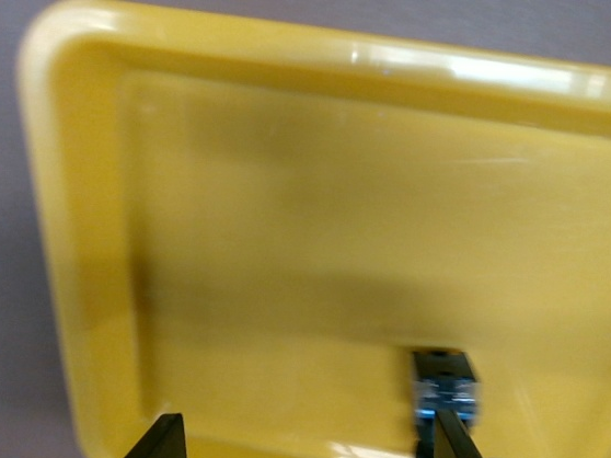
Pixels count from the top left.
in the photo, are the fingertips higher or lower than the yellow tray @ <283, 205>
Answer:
The fingertips are lower in the photo.
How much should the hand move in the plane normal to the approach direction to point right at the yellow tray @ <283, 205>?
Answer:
Move the gripper 1.5 cm left and 8.3 cm up.
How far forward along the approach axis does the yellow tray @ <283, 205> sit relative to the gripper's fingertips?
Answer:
Around 5.3 cm forward.
